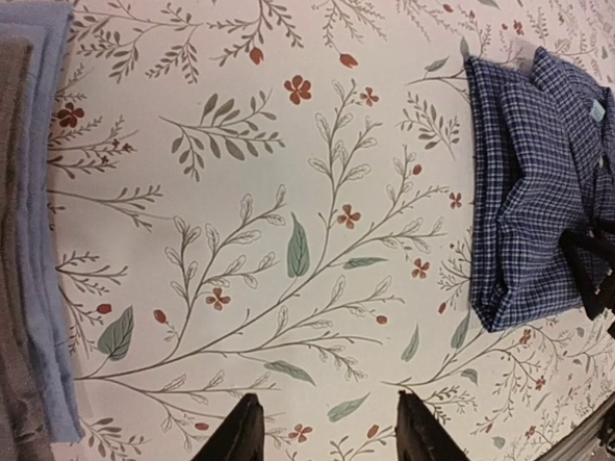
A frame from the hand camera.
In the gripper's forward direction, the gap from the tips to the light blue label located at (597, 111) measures 23.8 centimetres.
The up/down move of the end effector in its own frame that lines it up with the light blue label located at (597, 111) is 7.6 centimetres up.
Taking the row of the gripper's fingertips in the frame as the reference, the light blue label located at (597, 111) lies above it.
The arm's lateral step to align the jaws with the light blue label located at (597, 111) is 27.0 centimetres to the right.
